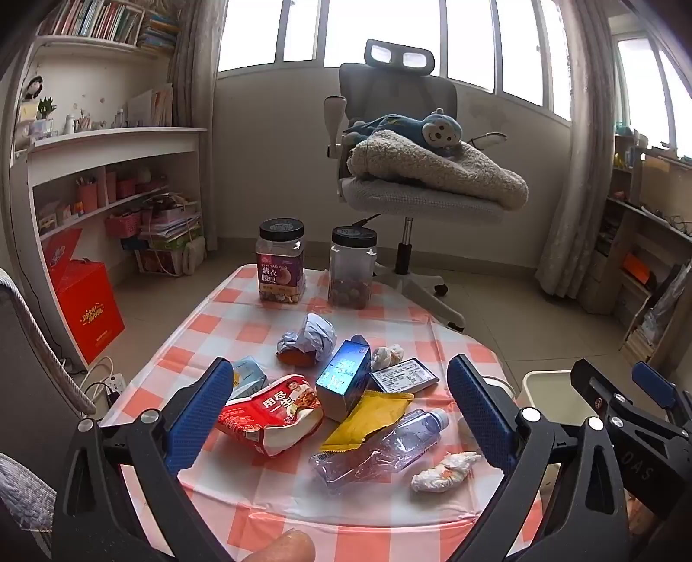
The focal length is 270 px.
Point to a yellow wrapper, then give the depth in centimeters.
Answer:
(368, 417), 27.7 centimeters

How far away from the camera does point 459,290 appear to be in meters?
1.251

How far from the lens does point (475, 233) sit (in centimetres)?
137.3

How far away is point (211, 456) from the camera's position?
9.99 inches

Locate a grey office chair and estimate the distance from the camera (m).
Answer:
(404,94), 0.911 m

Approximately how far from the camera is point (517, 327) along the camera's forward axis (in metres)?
0.985

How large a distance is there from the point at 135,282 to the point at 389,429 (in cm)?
146.1

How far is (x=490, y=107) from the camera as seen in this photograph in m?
1.028

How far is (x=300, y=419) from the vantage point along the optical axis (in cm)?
26.7

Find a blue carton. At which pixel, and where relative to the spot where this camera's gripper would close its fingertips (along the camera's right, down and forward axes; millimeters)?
(344, 381), offset (5, 85, 192)

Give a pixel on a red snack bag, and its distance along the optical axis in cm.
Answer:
(270, 417), 28.2 cm

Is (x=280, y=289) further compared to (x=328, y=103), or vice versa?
(x=328, y=103)

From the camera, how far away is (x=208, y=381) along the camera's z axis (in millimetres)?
86

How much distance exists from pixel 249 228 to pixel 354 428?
1394 mm

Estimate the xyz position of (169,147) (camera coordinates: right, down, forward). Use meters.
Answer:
(-0.788, -0.638, 0.917)

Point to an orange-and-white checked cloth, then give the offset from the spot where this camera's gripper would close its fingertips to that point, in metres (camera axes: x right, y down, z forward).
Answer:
(277, 497), offset (-0.070, 0.200, 0.091)

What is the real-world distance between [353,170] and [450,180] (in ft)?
0.825

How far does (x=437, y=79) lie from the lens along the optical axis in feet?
2.801

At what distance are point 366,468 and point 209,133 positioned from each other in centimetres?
149.4

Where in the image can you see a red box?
(87, 311)

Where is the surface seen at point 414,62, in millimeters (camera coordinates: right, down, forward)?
(324, -981, 826)

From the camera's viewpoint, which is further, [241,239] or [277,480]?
[241,239]

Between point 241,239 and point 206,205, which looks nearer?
point 206,205
